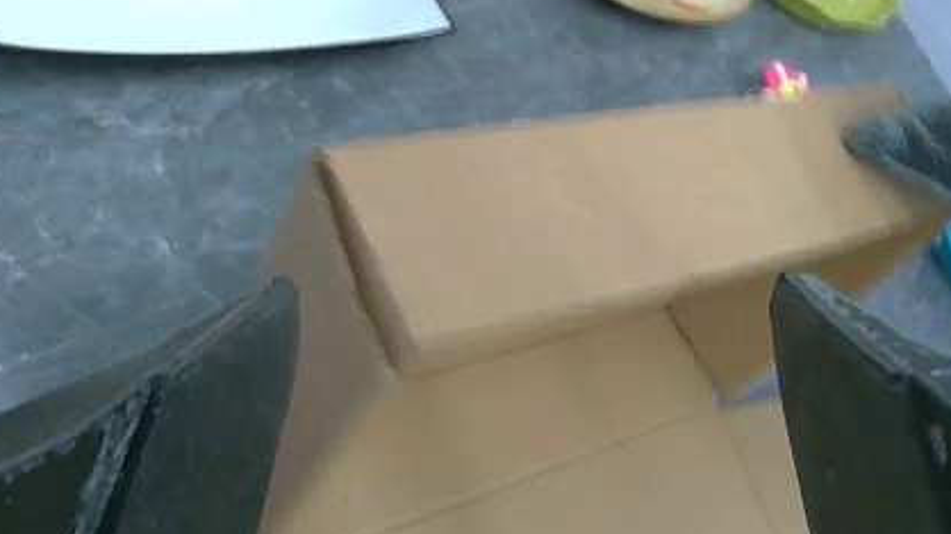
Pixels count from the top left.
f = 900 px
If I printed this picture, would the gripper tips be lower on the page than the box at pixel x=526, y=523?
No.
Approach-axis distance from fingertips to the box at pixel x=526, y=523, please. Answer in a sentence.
Depth-wise, along the approach, the box at pixel x=526, y=523 lies in front of the fingers by 0.053 m.
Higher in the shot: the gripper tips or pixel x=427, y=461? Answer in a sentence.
In the shot, the gripper tips appear higher than pixel x=427, y=461.
